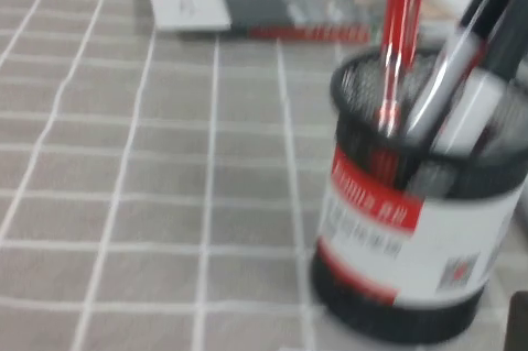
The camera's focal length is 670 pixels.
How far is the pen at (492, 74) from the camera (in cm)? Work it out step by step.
Real size: about 1.4 cm
Endpoints: (478, 66), (508, 83)
Size in pixels = sqrt((508 - 478)^2 + (83 - 66)^2) = 34 px
Distance = focal length * real size / size in pixels = 670 * 1.4 / 34 = 27.6 cm
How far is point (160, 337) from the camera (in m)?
0.29
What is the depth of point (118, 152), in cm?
39.2
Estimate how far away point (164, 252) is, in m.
0.33
